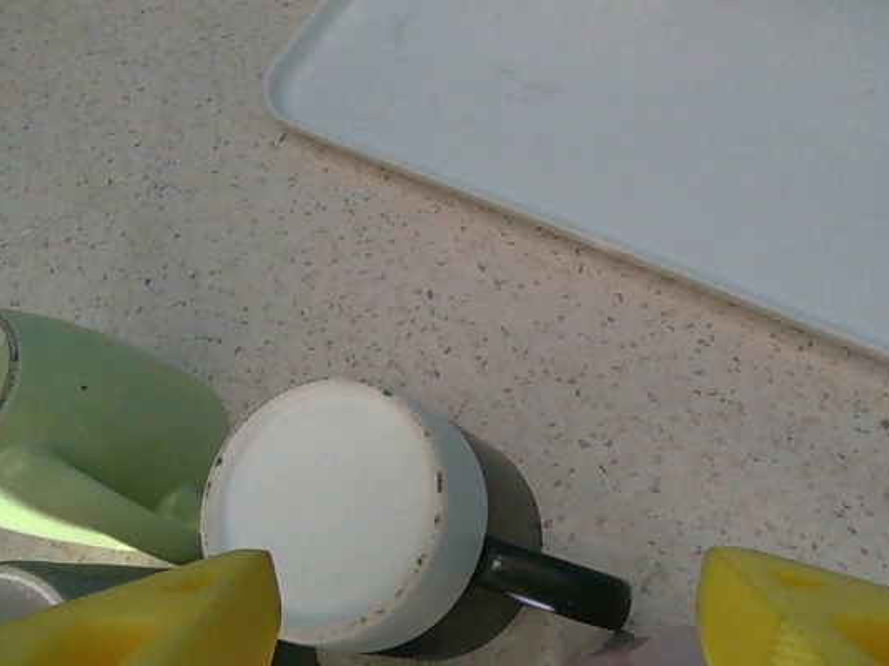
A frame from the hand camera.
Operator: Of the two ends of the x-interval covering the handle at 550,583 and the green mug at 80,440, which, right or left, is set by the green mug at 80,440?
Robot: left
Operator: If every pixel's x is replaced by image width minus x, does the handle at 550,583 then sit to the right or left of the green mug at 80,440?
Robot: left
